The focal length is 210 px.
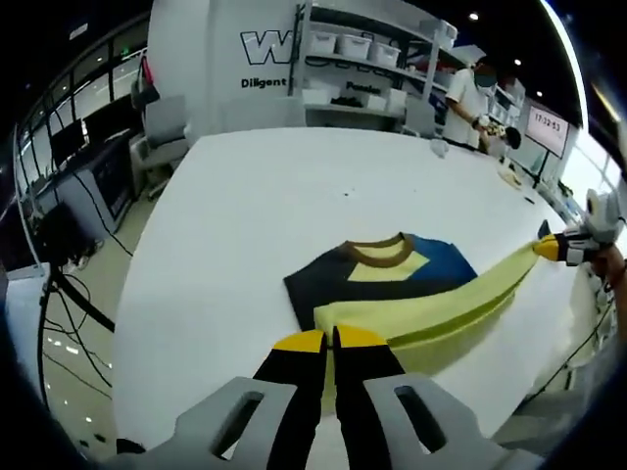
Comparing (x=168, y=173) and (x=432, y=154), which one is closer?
(x=432, y=154)

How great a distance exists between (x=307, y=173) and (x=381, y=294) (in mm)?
385

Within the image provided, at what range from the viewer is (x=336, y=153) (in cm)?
68.3

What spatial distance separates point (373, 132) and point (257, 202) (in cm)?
83.0

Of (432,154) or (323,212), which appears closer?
(323,212)

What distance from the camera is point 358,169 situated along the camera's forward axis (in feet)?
1.969

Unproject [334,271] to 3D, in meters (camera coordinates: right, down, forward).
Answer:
(0.026, 0.057, 0.321)

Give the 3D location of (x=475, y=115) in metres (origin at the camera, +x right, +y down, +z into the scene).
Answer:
(1.146, -0.872, 0.993)

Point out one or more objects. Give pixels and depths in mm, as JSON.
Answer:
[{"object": "white table", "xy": [225, 246], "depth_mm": 344}]

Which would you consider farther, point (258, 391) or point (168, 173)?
point (168, 173)

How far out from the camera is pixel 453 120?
1.178 meters

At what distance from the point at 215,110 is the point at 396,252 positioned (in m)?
2.483

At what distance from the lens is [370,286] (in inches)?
12.01

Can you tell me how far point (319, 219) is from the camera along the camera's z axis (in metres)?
0.416

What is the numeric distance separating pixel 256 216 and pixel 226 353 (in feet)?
0.881

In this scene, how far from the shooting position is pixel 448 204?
1.731 ft

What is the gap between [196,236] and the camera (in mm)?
351

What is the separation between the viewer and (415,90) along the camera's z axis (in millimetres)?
2299
